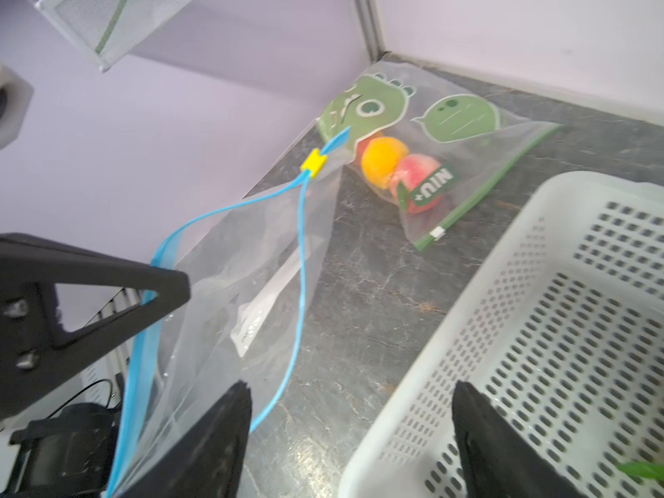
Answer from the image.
Input: Is the surface at 608,386 more distant from the camera than 100 millimetres?
Output: Yes.
Input: Tell me how far into the scene the surface at 213,91 sits, measured from the camera.
Output: Around 512 millimetres.
Input: Which is farther away in this picture, the surface at 57,345 or the surface at 267,120?
Output: The surface at 267,120 is deeper.
Input: Estimate depth: the surface at 609,229.
Output: It's roughly 250 millimetres from the lens.
Input: If I drew a straight line from the surface at 609,229 to the surface at 461,232, how long would it be?
Output: It's about 150 millimetres.
Input: The surface at 461,232: less than 200 millimetres from camera?
Output: No.
